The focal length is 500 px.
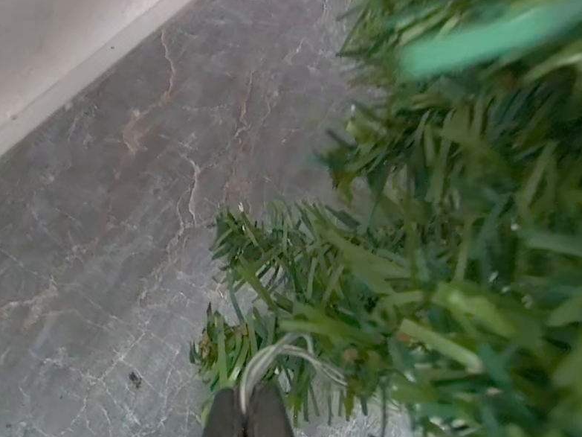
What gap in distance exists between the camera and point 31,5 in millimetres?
320

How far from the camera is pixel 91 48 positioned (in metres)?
0.377

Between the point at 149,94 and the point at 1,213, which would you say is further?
the point at 149,94

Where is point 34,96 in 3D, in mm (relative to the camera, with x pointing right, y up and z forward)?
(-198, 88, 360)

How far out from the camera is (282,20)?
15.67 inches

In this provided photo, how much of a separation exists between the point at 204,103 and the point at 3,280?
6.90 inches

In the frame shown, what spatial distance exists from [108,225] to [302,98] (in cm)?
16.4

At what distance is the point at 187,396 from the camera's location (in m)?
0.294

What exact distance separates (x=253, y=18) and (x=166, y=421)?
0.284 metres

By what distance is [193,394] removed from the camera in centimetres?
29.5

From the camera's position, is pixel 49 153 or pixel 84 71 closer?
pixel 49 153

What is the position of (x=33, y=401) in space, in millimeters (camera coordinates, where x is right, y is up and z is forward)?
(-147, -95, 288)

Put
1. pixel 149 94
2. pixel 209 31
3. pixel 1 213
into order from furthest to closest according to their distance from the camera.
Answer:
pixel 209 31 > pixel 149 94 > pixel 1 213

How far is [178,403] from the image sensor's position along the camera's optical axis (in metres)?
0.293

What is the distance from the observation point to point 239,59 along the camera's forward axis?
0.381 m

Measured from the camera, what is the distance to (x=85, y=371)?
0.295 meters

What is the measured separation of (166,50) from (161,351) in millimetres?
214
